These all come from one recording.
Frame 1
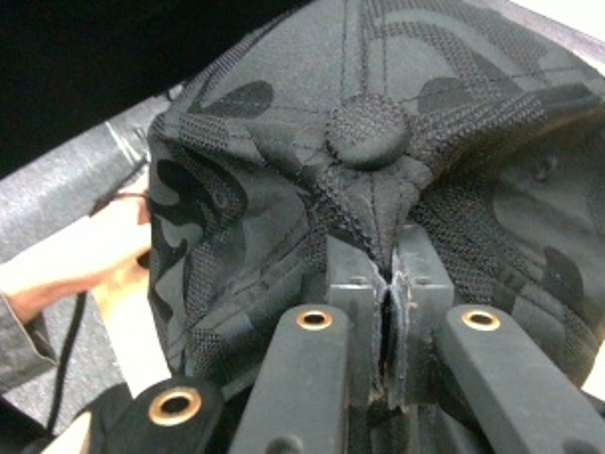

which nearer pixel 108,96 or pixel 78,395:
pixel 78,395
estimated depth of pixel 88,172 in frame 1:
5 feet
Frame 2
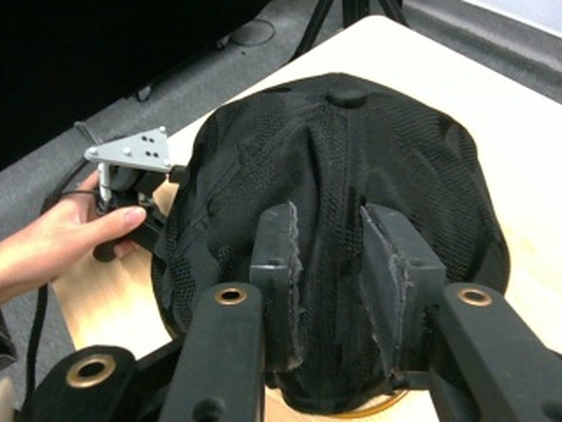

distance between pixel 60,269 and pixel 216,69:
5 feet
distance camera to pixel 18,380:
4 feet
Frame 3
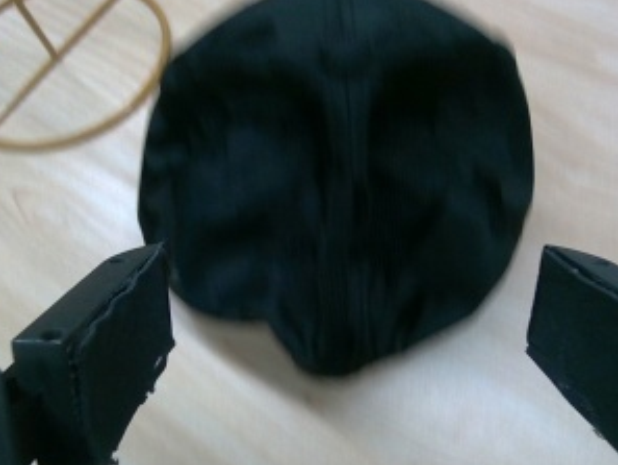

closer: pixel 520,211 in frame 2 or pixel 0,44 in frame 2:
pixel 520,211 in frame 2
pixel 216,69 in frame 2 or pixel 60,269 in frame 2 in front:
pixel 60,269 in frame 2
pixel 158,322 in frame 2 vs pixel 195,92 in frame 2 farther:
pixel 195,92 in frame 2
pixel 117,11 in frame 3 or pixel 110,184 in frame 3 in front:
pixel 110,184 in frame 3
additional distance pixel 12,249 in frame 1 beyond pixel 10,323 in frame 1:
3 feet
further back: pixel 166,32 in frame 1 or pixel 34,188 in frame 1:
pixel 34,188 in frame 1
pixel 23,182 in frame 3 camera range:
1 foot
